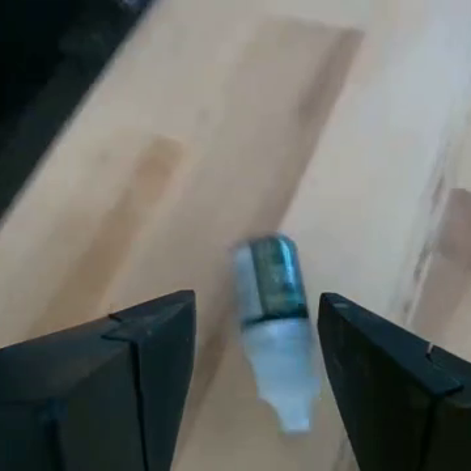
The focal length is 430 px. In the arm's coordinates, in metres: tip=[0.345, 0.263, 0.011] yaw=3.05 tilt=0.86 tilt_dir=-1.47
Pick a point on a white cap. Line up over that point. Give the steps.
White cap: pixel (283, 364)
Spot straight below the gripper: (263, 308)
Error right in the picture ≈ 0.004 m
Error up in the picture ≈ -0.014 m
Picture right, in the arm's axes = (cos(yaw), sin(yaw)) = (cos(3.05), sin(3.05)) = (-0.996, 0.091)
Picture up, in the arm's axes = (-sin(yaw), cos(yaw)) = (-0.091, -0.996)
Move = error right × picture right + error up × picture up = 0.004 × (-0.996, 0.091) + (-0.014) × (-0.091, -0.996) = (-0.003, 0.014) m
Goal = tip + move = (0.345, 0.263) + (-0.003, 0.014) = (0.342, 0.277) m
Distance to move = √((-0.003)² + 0.014²) = 0.014 m
Lined up before the move (within 0.02 m)? 0.014 < 0.02, so yes
